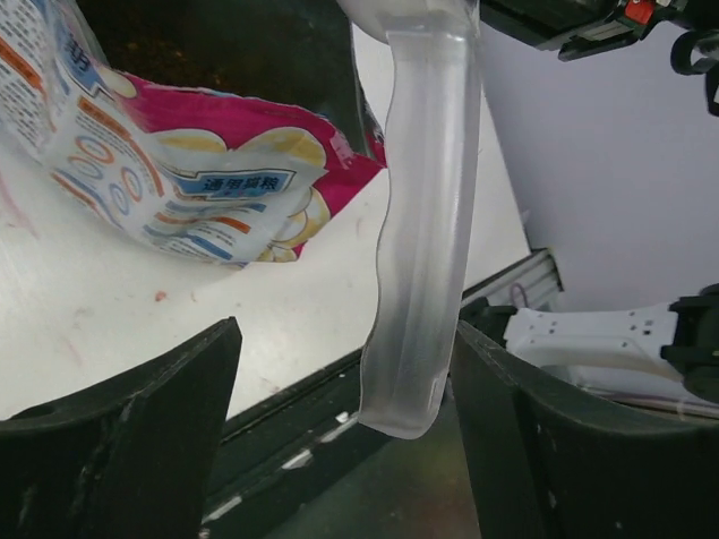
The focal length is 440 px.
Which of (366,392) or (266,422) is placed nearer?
(366,392)

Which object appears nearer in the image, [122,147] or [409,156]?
[409,156]

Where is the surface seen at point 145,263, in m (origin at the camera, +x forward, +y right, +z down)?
(0.470, -0.227, -0.007)

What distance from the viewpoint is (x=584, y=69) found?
680 millimetres

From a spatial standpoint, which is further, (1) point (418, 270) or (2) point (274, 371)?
(2) point (274, 371)

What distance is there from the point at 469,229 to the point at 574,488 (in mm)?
77

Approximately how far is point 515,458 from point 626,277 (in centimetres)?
78.7

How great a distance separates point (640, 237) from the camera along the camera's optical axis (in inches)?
27.82

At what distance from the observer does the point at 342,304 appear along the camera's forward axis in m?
0.60

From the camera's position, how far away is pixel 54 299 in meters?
0.42

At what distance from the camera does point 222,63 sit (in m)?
0.41

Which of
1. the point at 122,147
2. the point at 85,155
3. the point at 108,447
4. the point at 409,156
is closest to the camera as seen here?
the point at 108,447

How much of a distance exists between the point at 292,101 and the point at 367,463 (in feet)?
1.53

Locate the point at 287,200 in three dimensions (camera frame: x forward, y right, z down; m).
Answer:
(0.311, -0.051, -0.048)

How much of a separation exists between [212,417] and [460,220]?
0.09 metres

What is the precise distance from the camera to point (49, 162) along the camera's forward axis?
0.32 meters

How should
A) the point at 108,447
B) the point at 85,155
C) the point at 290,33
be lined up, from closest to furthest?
the point at 108,447, the point at 85,155, the point at 290,33

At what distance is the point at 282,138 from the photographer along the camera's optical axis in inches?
9.88

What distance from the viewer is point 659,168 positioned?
649 mm

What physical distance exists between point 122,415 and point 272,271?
0.48 m

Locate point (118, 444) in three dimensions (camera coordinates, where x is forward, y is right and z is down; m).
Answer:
(0.075, -0.041, 0.030)

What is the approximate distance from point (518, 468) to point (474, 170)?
7.8cm

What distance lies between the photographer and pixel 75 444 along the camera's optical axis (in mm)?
64
